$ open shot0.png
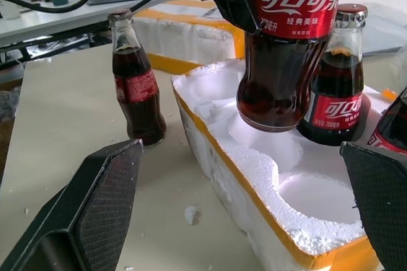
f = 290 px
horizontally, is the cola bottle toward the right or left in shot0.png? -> left
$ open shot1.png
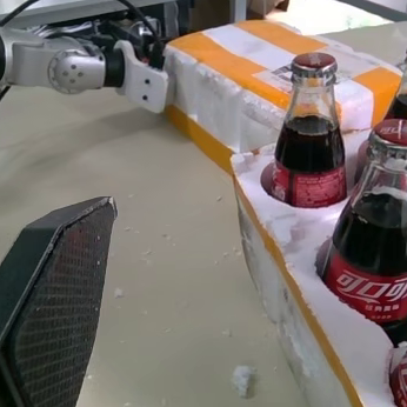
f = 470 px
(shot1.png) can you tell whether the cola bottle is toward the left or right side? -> right
